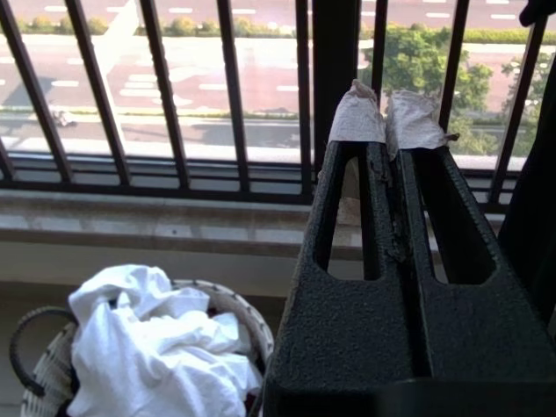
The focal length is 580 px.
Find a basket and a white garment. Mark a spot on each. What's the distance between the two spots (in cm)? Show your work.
Basket: at (53, 382), depth: about 93.3 cm
White garment: at (169, 377), depth: about 82.7 cm
Offset in the image plane: about 23.0 cm
Depth offset = 93.3 - 82.7 = 10.6 cm
Total distance = sqrt(offset in the image plane^2 + depth offset^2) = sqrt(23.0^2 + 10.6^2) = 25.3 cm
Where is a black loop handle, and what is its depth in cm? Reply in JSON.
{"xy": [64, 313], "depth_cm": 95.6}
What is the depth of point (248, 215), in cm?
124.2
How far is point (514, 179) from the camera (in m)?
1.182
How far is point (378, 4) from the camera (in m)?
0.956
